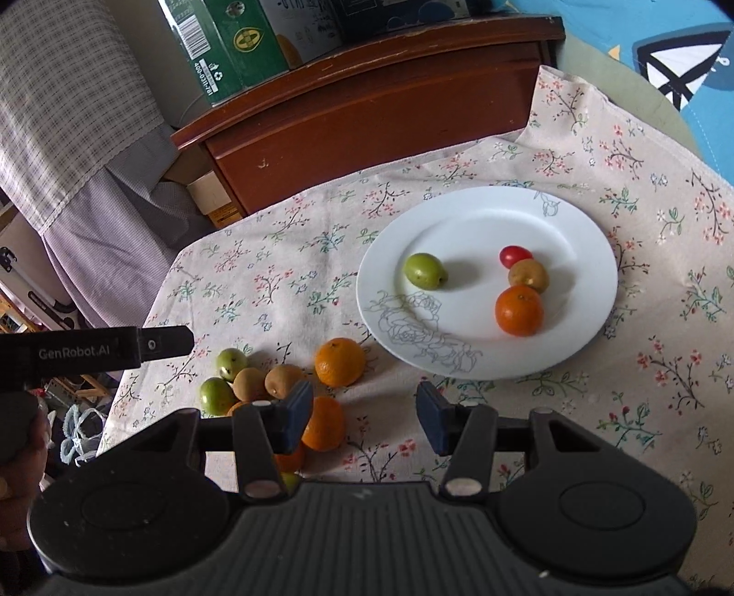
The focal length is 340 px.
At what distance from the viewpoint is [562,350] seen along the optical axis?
17.7 centimetres

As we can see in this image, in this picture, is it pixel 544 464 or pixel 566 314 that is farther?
pixel 566 314

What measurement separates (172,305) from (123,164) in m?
0.328

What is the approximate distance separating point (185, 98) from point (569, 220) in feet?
2.846

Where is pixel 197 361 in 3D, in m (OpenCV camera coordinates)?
(-0.162, 0.052, 0.306)

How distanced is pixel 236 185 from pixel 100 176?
0.303m

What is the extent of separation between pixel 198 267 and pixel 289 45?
1.014 feet

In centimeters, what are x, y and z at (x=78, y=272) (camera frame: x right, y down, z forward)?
(-57.4, -7.2, 51.2)

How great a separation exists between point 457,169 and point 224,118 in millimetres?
283

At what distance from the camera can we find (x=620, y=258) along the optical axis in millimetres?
214

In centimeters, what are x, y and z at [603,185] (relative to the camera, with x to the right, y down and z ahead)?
(23.9, -12.2, 26.0)

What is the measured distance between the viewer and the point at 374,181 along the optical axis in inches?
15.23

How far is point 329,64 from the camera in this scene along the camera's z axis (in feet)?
0.958

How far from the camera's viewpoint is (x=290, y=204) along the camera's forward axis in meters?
0.427

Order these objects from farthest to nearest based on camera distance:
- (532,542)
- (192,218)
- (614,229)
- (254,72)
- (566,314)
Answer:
1. (192,218)
2. (254,72)
3. (614,229)
4. (566,314)
5. (532,542)

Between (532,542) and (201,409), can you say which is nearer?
(532,542)

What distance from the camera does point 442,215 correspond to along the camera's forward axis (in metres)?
0.305

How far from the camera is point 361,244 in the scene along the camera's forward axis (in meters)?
0.333

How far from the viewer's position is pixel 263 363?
0.895 feet

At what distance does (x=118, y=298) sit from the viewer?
1.877ft

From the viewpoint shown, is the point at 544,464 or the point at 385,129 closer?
the point at 544,464

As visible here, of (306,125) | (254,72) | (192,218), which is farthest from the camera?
(192,218)
